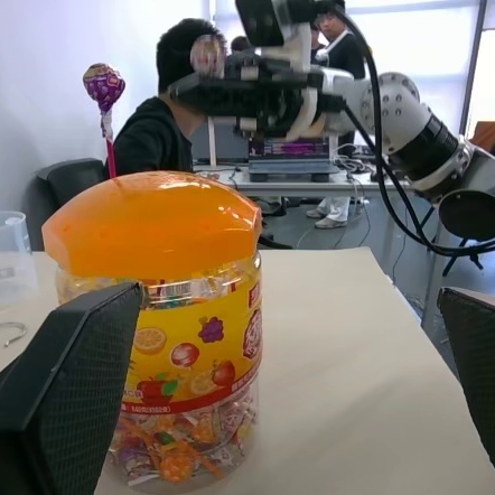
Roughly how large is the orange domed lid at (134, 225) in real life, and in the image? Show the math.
Physical span ≈ 14.0 cm
Endpoints: (45, 225), (260, 225)
Span in pixels = 260 − 45 = 215 px
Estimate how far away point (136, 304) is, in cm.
10.0
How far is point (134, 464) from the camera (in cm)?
31.5
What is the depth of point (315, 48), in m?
0.36
